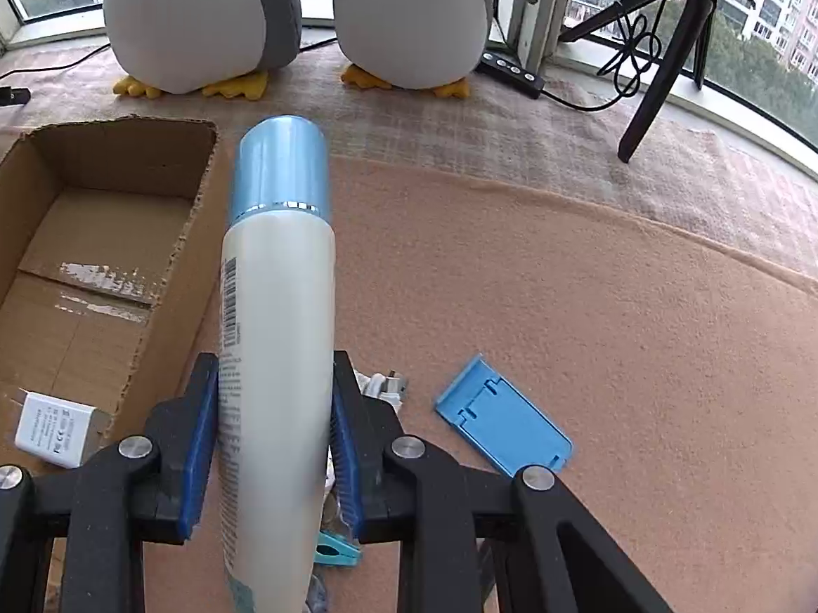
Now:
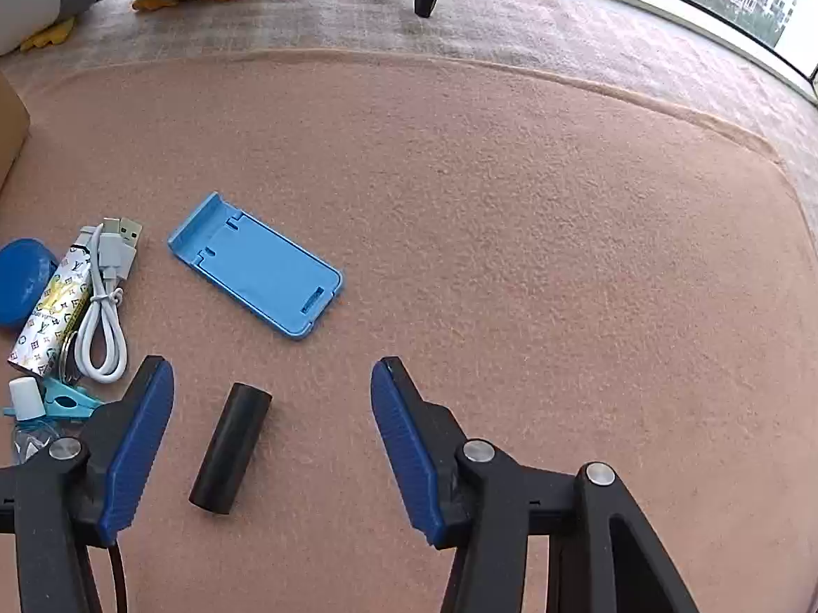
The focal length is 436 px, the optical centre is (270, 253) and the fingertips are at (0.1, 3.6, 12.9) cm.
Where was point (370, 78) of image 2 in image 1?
[592, 237]
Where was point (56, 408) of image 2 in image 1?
[318, 556]
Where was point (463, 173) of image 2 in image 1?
[656, 349]
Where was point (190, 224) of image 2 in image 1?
[456, 384]
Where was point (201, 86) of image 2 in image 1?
[444, 213]
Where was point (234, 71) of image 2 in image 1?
[475, 202]
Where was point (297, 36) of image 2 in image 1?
[525, 168]
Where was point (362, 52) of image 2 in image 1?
[583, 202]
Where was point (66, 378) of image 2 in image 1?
[324, 526]
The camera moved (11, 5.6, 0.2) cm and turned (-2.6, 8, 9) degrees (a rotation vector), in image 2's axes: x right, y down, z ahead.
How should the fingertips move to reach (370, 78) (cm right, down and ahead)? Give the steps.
In image 1: (592, 237)
Lens distortion: too large to triangulate
Estimated depth ≈ 24.9 cm
Right of the camera ≈ 6.2 cm
Down from the camera ≈ -10.8 cm
Offset = (right, down, depth) - fingertips = (6.2, -10.8, 24.9) - (0.1, 3.6, 12.9) = (6.1, -14.4, 12.0) cm
Between the fingers? no
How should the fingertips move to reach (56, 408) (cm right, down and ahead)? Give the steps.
In image 1: (318, 556)
Lens distortion: too large to triangulate
Estimated depth ≈ 16.4 cm
Right of the camera ≈ -9.3 cm
Down from the camera ≈ 6.7 cm
Offset = (right, down, depth) - fingertips = (-9.3, 6.7, 16.4) - (0.1, 3.6, 12.9) = (-9.4, 3.1, 3.5) cm
Between the fingers? no
